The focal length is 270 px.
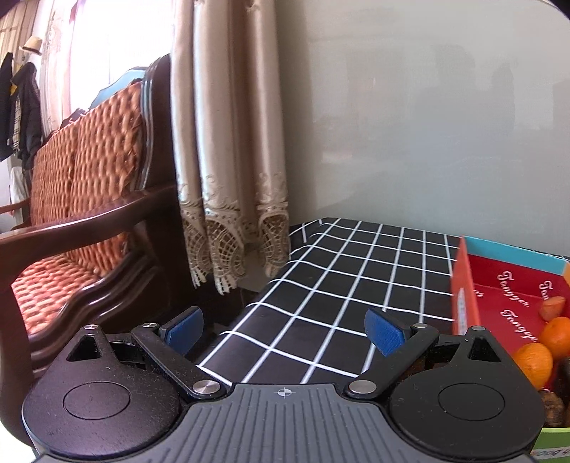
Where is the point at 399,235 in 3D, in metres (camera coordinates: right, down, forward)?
(0.189, -0.016, 0.406)

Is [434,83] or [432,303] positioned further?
[434,83]

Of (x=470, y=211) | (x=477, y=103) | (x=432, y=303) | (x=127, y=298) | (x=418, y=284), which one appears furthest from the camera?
(x=127, y=298)

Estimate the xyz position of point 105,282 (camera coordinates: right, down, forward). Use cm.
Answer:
(-38.1, 7.8, 46.8)

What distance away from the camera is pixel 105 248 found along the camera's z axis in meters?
0.592

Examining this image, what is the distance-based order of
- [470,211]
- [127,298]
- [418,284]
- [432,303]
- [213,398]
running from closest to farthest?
[213,398], [432,303], [418,284], [470,211], [127,298]

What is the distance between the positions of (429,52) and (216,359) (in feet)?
1.820

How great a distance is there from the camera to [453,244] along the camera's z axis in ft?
1.218

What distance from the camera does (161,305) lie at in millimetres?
564

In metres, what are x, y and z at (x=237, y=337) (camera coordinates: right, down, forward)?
(-0.041, 0.080, 0.221)

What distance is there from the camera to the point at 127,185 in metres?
0.523

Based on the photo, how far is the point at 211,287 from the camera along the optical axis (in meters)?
0.549

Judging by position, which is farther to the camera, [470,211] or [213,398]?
[470,211]

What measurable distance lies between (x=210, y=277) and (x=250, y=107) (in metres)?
0.347

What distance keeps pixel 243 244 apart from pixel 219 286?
0.321ft

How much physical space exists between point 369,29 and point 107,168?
0.682 metres

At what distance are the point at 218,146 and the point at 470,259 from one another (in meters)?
0.415

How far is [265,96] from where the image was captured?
16.68 inches

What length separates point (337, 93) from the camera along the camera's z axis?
1.432 ft

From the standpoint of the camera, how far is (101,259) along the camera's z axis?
62.4 centimetres

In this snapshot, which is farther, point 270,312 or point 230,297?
point 230,297

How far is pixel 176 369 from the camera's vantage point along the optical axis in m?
0.066

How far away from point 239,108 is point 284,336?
1.327 ft
